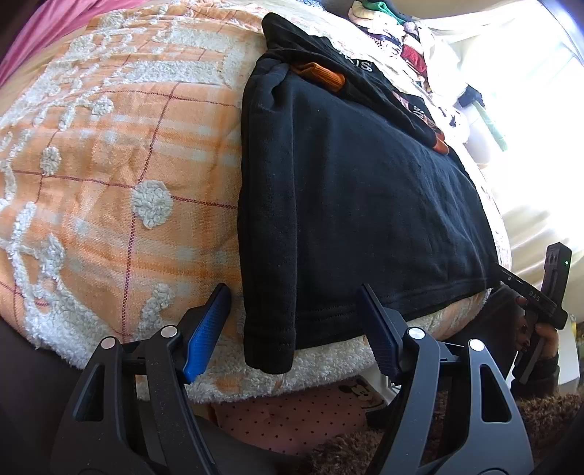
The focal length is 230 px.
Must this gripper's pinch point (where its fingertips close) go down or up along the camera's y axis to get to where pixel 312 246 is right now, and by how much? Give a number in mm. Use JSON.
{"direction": "up", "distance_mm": 27}

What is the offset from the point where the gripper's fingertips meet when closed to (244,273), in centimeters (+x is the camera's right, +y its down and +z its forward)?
(-2.1, -1.6, -3.1)

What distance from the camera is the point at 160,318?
88 millimetres

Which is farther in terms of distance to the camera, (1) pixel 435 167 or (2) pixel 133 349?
(1) pixel 435 167

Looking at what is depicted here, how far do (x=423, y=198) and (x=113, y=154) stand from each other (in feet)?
0.81

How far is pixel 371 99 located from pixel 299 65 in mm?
100

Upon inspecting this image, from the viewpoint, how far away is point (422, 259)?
0.552 ft

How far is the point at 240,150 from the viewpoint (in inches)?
5.08

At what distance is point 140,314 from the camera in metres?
0.08

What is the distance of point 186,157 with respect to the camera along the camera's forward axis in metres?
0.11

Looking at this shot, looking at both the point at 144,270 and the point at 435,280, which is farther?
the point at 435,280

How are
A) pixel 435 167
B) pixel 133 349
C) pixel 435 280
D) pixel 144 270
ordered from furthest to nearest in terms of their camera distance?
pixel 435 167, pixel 435 280, pixel 144 270, pixel 133 349

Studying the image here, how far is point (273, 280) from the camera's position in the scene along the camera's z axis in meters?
0.09

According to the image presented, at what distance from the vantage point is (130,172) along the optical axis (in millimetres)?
94

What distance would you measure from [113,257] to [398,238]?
0.18 metres

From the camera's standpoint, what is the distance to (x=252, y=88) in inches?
5.24

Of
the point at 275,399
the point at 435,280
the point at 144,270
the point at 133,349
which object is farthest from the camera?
the point at 275,399

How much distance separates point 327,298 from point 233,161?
0.317 feet

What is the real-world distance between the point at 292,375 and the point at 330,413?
10.55 inches

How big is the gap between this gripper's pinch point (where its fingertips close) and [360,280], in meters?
0.04

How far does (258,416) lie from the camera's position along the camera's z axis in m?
0.26

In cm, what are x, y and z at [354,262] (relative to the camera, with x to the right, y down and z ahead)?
(4.0, 1.9, 13.8)

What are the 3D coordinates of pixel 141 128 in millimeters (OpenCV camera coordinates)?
(-90, -63, 102)

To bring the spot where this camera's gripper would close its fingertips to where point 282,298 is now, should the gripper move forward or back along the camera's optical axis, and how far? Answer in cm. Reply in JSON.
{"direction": "back", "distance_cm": 3.9}

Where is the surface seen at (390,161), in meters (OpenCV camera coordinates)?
(0.089, -0.064, 0.181)

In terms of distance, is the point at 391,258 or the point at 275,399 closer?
the point at 391,258

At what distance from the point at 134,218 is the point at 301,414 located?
363 mm
